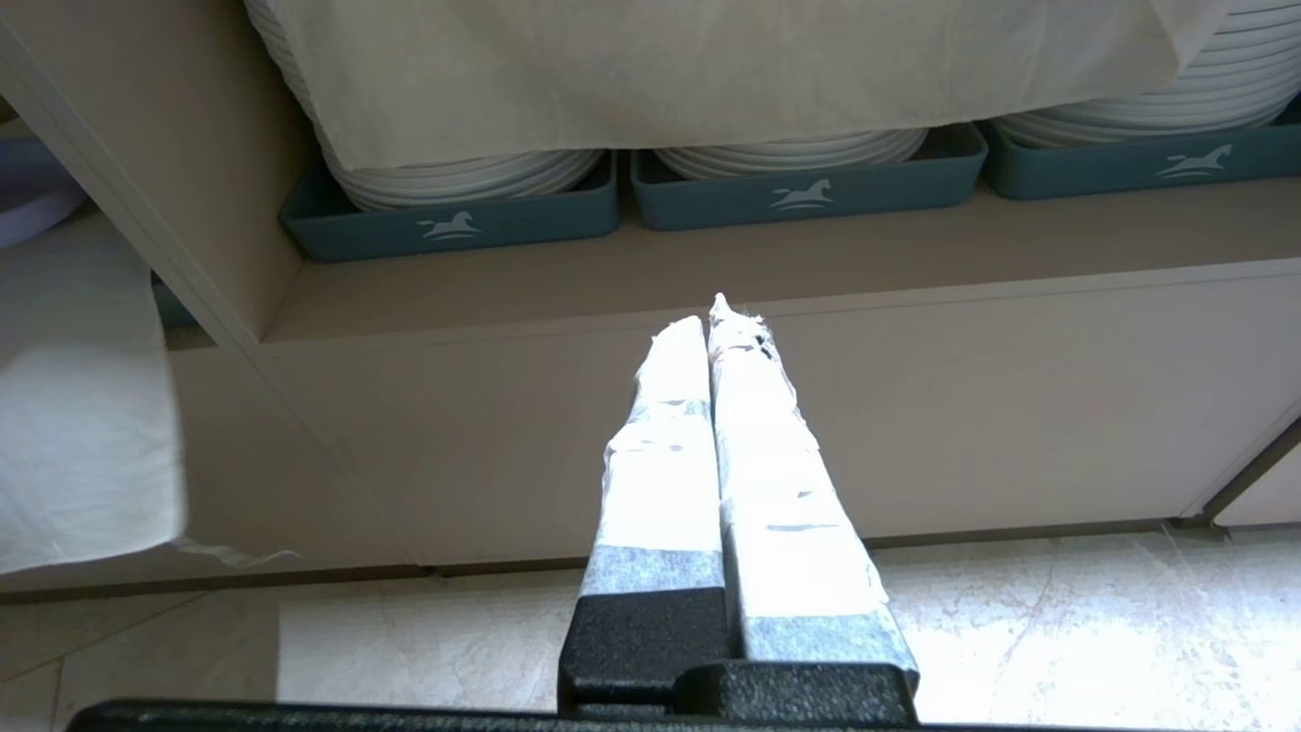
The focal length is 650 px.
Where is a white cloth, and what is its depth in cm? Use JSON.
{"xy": [449, 79], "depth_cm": 40.8}
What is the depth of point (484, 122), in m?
0.431
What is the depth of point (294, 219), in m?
0.483
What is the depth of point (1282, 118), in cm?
46.0
